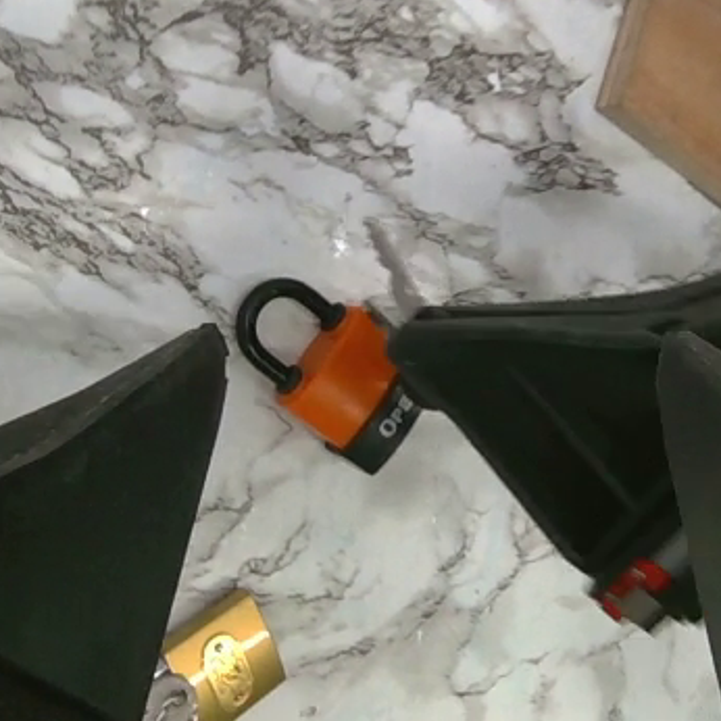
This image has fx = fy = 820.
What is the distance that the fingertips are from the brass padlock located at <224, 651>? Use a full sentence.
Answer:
The gap between the jaw tips and the brass padlock located at <224, 651> is about 17.1 centimeters.
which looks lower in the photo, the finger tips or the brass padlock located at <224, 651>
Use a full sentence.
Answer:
The brass padlock located at <224, 651> is lower in the photo.
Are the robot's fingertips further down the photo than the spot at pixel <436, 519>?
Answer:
No.
